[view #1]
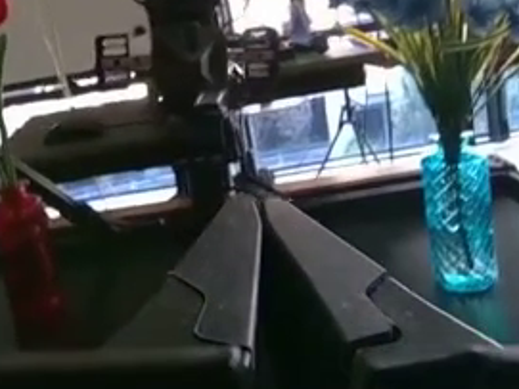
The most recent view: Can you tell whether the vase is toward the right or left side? right
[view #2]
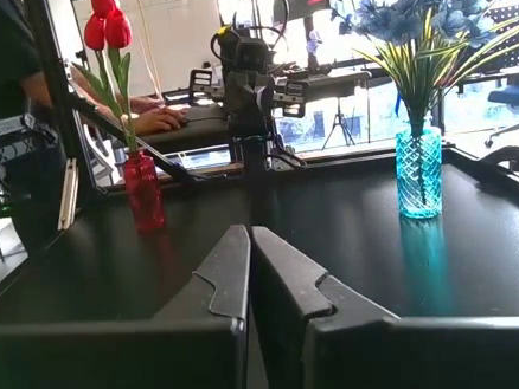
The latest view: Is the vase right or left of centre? left
